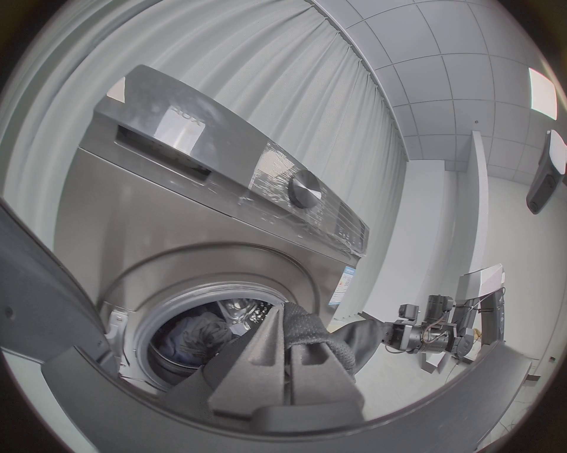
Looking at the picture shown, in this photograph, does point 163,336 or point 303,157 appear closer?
point 163,336

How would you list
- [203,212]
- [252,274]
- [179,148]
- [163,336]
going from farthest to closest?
[163,336], [252,274], [203,212], [179,148]

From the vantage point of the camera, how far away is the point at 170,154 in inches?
5.28

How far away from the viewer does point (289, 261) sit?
0.268 m

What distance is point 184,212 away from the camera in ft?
0.512

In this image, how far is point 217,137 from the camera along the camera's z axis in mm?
156

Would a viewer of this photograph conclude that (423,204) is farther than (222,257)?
Yes

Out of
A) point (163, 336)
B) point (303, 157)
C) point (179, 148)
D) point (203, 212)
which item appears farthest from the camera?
point (303, 157)

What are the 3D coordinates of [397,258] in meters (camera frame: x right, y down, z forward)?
(1.694, 0.489, 1.913)

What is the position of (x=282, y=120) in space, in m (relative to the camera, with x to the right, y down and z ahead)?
(-0.002, -0.593, 0.759)

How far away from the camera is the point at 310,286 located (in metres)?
0.312

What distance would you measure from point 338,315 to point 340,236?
1.694 meters

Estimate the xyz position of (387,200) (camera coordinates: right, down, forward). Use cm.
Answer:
(136.9, -32.6, 176.1)

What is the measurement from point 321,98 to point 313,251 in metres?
1.156

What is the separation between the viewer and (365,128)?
48.99 inches

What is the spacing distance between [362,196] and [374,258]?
955mm

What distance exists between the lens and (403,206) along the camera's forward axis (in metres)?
2.090

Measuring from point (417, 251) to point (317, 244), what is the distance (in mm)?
2400

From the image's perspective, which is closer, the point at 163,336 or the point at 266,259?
the point at 266,259

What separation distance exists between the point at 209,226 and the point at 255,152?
111mm

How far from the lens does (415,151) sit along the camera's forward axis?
2026 mm

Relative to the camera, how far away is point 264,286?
0.252 meters

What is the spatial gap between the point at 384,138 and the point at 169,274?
2.293 metres
